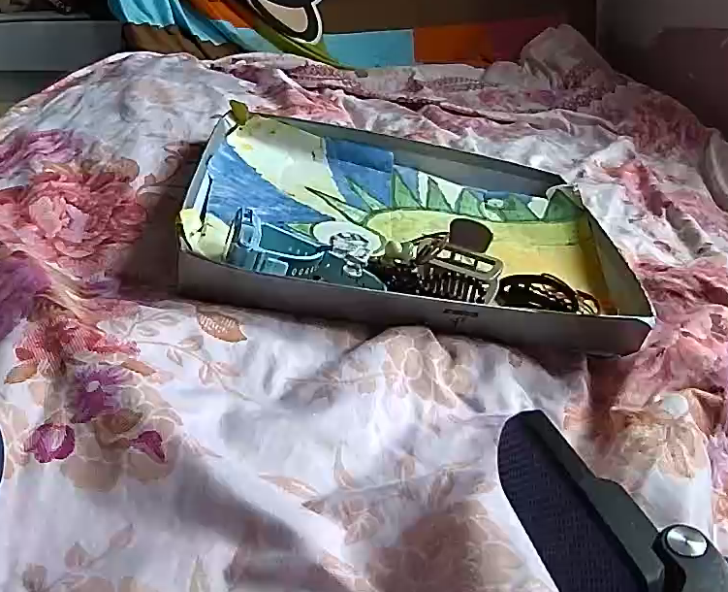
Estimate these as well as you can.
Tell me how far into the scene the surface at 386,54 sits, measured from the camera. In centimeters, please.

The depth is 170.8 cm.

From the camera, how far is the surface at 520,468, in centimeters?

Estimated at 10.5 cm.

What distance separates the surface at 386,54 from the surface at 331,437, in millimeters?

The distance is about 1628 mm.

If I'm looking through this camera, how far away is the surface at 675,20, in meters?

1.522 m, roughly.

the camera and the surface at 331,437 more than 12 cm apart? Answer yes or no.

Yes.

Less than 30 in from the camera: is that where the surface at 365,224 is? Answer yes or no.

Yes.

